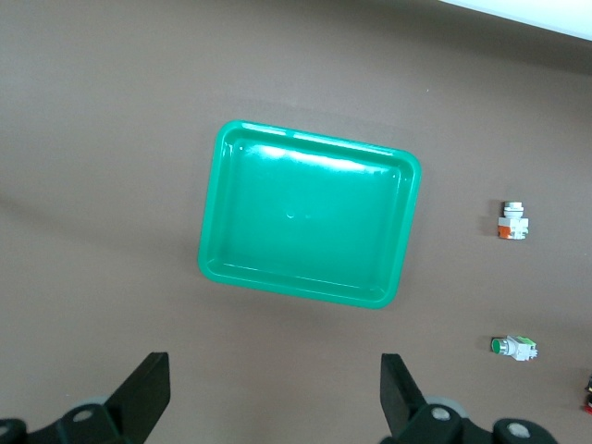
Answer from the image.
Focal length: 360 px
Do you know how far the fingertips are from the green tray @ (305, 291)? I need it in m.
About 0.432 meters.

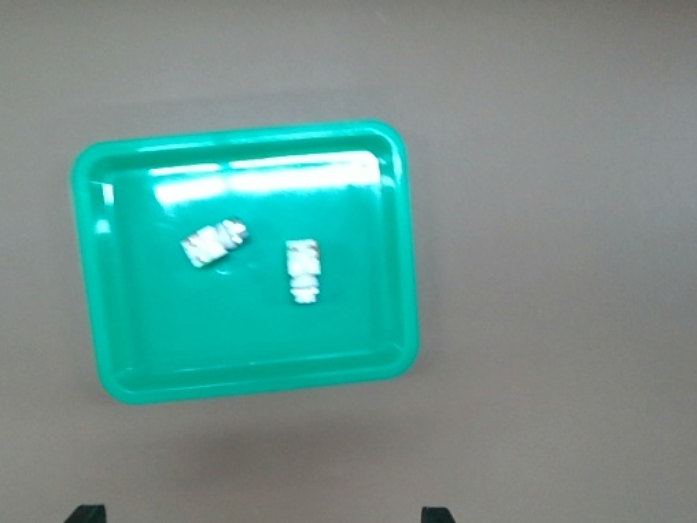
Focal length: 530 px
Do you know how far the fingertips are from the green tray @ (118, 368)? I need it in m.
About 0.426 meters.

